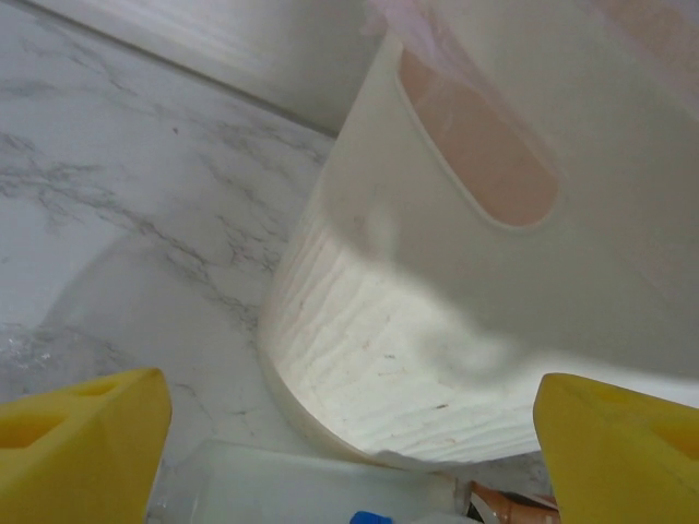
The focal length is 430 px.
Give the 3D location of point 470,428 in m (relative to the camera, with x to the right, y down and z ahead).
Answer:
(0.059, 0.081, 0.206)

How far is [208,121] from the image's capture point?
0.460m

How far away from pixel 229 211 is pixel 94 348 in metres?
0.170

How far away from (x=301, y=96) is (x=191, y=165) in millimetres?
197

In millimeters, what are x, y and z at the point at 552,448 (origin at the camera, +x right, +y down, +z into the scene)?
(42, 39, 88)

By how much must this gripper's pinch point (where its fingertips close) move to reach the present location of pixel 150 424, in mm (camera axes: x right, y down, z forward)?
(-42, 4, -8)

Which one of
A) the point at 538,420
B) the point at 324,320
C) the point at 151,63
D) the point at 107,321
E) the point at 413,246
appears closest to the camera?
the point at 538,420

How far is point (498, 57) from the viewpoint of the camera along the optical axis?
116mm

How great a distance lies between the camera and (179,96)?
46.4 centimetres

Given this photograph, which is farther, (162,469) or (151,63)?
(151,63)

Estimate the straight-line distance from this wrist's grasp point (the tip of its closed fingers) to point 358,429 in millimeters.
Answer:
180

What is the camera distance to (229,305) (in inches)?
13.85

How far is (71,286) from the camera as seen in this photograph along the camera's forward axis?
0.304m

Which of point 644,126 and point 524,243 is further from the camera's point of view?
point 524,243

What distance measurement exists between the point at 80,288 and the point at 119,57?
0.286 m

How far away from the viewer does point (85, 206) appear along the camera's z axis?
13.49 inches

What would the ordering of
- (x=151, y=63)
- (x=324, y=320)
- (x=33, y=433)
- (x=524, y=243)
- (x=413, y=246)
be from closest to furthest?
(x=33, y=433) → (x=524, y=243) → (x=413, y=246) → (x=324, y=320) → (x=151, y=63)

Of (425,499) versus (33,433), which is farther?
(425,499)

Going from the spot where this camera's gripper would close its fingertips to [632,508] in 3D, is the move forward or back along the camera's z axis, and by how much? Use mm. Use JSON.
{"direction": "back", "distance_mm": 32}

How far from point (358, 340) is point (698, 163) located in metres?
0.152

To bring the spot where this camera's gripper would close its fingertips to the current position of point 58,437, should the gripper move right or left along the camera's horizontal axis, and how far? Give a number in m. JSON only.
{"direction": "left", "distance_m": 0.045}

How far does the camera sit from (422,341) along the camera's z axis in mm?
181

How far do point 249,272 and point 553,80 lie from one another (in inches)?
12.22

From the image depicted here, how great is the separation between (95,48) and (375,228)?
440mm

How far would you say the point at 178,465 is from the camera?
273mm

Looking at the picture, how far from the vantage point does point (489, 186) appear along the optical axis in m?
0.130

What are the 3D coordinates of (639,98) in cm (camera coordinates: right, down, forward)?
(6.6, -3.7, 9.6)
